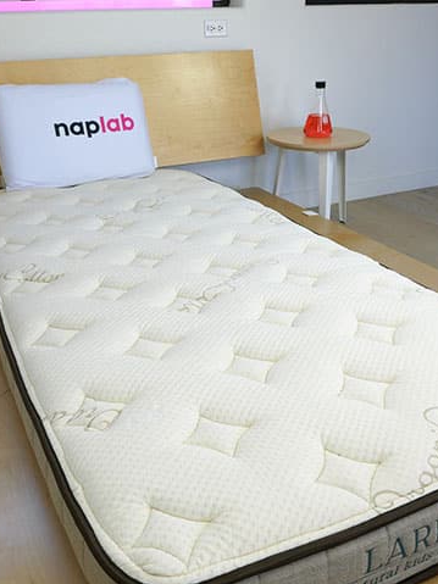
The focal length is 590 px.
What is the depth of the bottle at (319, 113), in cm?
280.4
